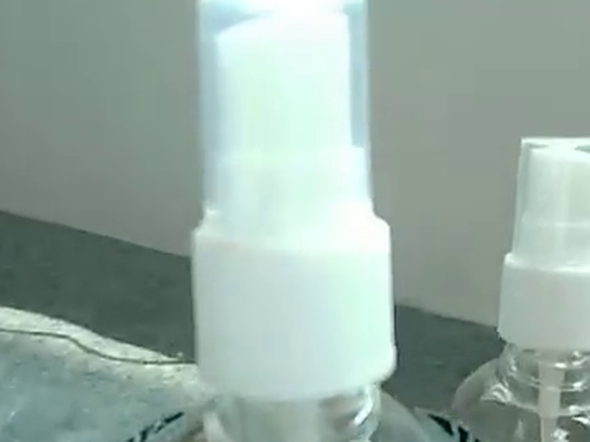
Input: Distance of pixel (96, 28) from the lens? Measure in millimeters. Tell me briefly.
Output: Pixel (96, 28) sits about 420 millimeters away.
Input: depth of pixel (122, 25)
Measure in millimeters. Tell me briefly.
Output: It's about 410 millimeters away.
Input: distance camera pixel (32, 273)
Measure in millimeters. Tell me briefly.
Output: Close to 418 millimeters.
